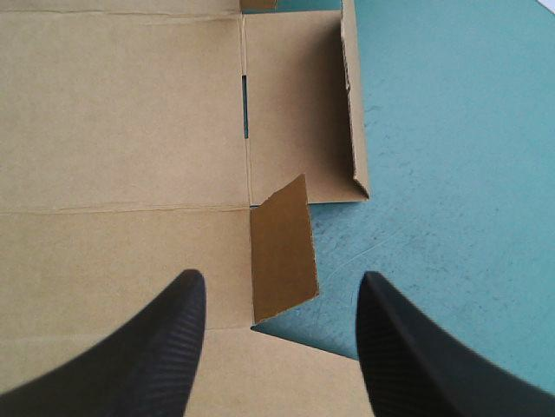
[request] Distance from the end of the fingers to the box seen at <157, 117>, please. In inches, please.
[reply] 11.5
